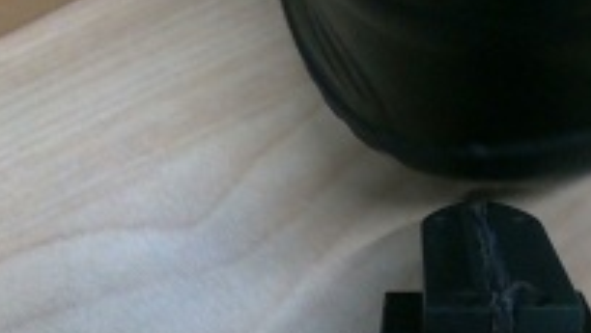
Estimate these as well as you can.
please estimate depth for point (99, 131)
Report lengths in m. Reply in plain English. The distance from the camera to point (99, 131) is 0.139 m.
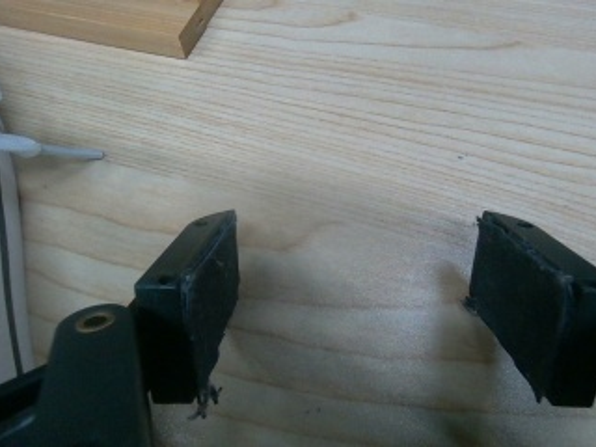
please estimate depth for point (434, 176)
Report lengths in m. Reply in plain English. The distance from the camera to point (434, 176) is 0.123 m.
